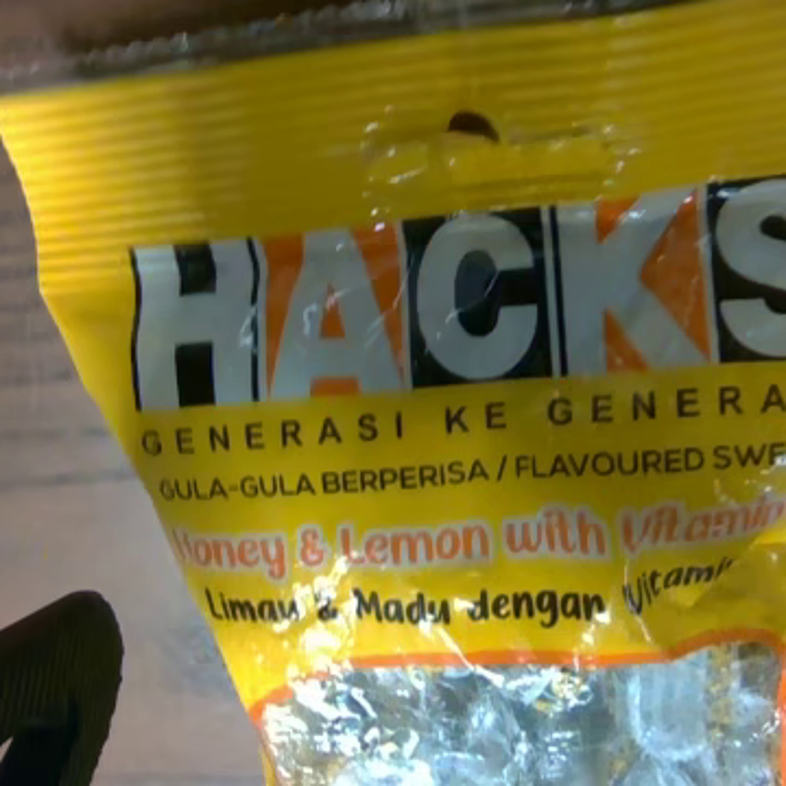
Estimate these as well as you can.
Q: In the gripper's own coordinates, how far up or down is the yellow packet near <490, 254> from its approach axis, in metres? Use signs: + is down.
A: -0.050
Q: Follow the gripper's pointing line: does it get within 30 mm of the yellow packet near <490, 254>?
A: No
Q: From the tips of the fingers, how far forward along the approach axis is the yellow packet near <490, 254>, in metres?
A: 0.013
